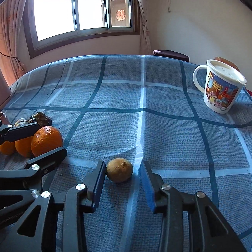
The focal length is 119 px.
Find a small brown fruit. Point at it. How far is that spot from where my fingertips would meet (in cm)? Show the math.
Where the fingertips would meet: pixel (122, 166), depth: about 12.9 cm
Small brown fruit: pixel (119, 170), depth: about 10.6 cm
Forward = object depth - fingertip depth = 10.6 - 12.9 = -2.3 cm
Right of the fingertips: about -0.3 cm
Down from the fingertips: about -0.3 cm
Straight-line distance = sqrt(forward^2 + right^2 + down^2) = sqrt((-2.3)^2 + (-0.3)^2 + (-0.3)^2) = 2.3 cm
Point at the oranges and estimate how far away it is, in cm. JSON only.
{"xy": [47, 140], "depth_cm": 12.2}
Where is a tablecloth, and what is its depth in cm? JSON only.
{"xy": [159, 126], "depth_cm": 16.9}
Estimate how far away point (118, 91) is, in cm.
24.7
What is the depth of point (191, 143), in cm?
14.9
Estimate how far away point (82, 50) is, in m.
1.094
